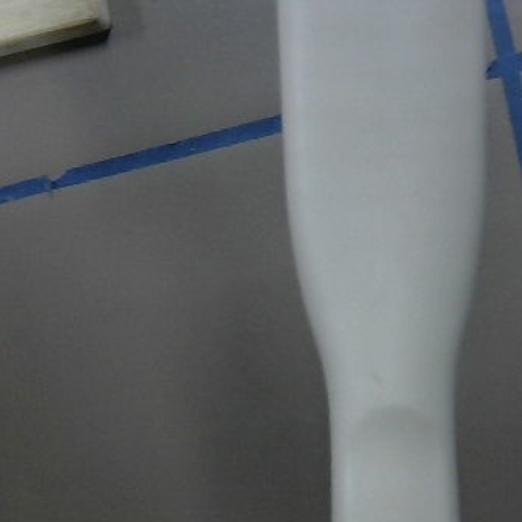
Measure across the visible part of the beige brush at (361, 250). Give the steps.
Actual size: about 3.5 cm
Edge pixels: (295, 252), (479, 247)
Size in the image = sqrt((479 - 295)^2 + (252 - 247)^2) = 184 px
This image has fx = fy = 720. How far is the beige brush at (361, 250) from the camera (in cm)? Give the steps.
Depth = focal length * actual size / size in the image = 720 * 3.5 / 184 = 13.7 cm
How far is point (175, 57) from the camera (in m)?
0.42
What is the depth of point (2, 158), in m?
0.43
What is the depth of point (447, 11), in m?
0.13
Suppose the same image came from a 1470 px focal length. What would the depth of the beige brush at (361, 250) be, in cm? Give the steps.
Depth = focal length * actual size / size in the image = 1470 * 3.5 / 184 = 28.0 cm
